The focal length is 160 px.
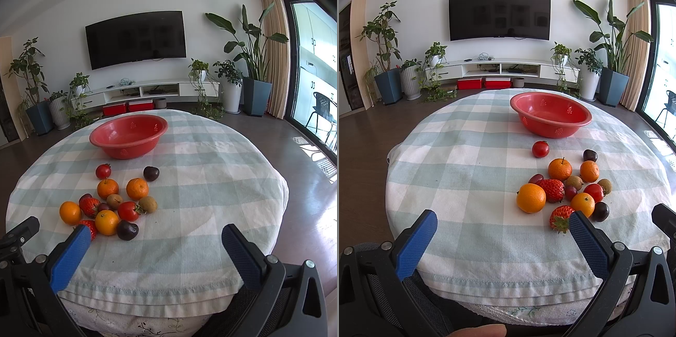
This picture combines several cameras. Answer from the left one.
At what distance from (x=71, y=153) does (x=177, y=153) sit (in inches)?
12.09

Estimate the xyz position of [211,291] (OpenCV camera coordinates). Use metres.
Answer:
(0.052, 0.138, 0.136)

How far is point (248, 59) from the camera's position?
5.238ft

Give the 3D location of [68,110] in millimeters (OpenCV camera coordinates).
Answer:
(-1422, -872, 1851)

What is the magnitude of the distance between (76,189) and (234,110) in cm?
222.0

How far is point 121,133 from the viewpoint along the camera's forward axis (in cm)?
44.6

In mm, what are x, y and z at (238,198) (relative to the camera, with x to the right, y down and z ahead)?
(122, 50, 253)

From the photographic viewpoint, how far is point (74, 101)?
5.874 feet

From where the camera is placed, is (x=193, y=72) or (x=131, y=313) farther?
(x=193, y=72)

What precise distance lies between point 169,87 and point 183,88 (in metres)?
0.332

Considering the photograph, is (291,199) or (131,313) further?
(291,199)

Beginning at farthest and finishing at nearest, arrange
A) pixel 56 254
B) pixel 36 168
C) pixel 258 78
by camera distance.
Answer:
1. pixel 258 78
2. pixel 36 168
3. pixel 56 254

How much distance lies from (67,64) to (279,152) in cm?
295.3

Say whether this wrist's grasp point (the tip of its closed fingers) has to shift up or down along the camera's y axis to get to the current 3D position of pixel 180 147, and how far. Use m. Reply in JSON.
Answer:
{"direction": "up", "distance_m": 0.099}

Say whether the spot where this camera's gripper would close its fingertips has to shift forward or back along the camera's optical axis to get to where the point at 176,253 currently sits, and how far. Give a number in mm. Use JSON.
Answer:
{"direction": "forward", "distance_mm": 57}

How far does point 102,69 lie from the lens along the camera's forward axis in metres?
1.844

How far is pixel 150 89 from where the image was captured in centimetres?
207.5

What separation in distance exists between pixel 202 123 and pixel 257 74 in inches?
75.45

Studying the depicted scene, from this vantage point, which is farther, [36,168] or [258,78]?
[258,78]

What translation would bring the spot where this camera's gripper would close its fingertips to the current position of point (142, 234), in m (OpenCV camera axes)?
(-0.028, 0.047, 0.085)

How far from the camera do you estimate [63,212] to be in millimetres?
206

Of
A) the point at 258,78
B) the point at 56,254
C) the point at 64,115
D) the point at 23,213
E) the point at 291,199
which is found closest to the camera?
the point at 56,254

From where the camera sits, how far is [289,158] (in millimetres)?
1208

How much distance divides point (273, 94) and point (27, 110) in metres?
3.868

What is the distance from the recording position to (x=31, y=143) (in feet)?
5.927

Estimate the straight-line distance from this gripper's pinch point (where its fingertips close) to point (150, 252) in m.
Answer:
0.088

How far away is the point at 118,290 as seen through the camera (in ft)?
0.455
